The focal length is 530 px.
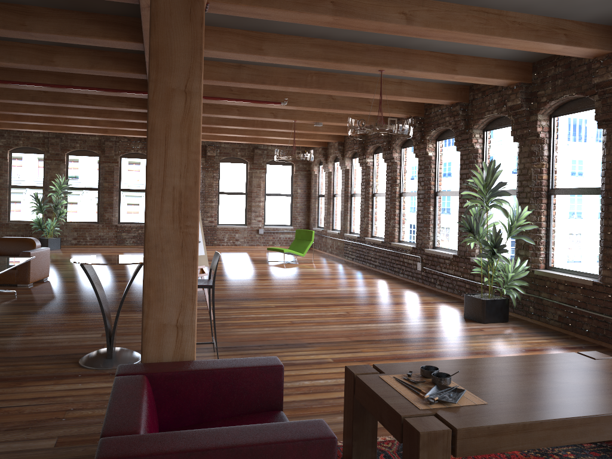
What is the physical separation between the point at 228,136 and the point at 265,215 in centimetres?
338

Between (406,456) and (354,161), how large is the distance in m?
11.9

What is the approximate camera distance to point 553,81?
6560 mm

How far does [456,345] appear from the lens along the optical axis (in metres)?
5.61

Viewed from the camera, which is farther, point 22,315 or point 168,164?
point 22,315

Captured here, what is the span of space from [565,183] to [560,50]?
187 centimetres

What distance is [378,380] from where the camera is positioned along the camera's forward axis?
9.11 feet

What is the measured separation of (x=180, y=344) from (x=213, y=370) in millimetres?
289

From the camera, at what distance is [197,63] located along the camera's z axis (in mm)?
2927

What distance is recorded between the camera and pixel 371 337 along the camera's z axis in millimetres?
5845

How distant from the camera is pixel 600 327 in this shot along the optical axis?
584 centimetres

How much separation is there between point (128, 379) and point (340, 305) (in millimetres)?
5346

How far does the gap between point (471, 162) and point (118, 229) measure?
36.4 feet

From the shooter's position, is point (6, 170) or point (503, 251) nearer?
point (503, 251)

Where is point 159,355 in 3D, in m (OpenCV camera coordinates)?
(-0.80, 0.82, 2.89)

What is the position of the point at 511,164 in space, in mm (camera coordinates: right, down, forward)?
(2985, -594, 7677)

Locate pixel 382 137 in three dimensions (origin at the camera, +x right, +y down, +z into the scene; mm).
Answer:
(995, -887, 6916)

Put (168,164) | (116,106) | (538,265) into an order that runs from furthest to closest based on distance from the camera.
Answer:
(116,106), (538,265), (168,164)

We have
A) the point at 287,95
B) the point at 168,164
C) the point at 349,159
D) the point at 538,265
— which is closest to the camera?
the point at 168,164

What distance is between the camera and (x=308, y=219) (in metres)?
17.3

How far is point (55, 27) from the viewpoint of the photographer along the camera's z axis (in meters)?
5.42

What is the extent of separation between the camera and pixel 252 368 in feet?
9.18

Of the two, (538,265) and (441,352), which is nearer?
(441,352)
